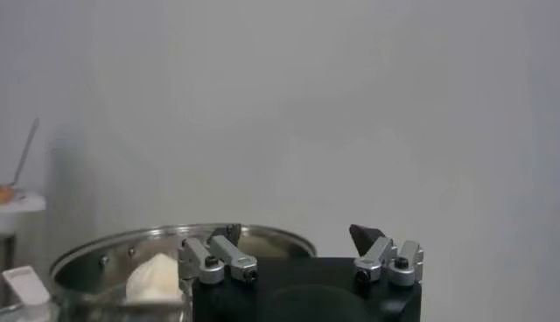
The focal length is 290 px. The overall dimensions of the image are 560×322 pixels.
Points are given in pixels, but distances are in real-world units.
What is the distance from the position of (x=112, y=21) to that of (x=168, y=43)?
0.611 ft

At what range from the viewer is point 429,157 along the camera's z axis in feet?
1.73

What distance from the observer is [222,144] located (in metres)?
0.67

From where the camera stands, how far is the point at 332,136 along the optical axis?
1.937ft

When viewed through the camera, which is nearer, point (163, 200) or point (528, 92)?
point (528, 92)

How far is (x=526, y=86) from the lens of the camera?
0.46 m

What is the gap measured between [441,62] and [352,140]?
0.20 m

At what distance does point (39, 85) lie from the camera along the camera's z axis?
2.775 ft

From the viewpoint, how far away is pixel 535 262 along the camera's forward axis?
1.565 ft

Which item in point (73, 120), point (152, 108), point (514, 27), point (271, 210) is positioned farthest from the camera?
point (73, 120)

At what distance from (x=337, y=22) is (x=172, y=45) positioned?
39.0 centimetres

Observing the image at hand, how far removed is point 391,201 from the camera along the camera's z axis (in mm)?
563

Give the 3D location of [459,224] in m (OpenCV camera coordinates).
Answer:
(0.310, 0.105, 0.506)

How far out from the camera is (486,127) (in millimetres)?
478

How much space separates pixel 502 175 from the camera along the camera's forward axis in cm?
47.4

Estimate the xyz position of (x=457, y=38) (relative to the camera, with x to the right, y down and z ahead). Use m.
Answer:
(0.295, -0.213, 0.488)

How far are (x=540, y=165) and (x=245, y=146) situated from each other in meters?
0.53

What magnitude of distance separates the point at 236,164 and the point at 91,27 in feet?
1.80

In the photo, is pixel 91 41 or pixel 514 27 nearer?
pixel 514 27

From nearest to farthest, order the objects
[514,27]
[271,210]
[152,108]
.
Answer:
[514,27], [271,210], [152,108]

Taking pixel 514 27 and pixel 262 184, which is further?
pixel 262 184

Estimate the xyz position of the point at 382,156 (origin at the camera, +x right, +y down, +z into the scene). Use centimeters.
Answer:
(19.4, -1.6, 56.5)

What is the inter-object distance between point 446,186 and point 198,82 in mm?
564
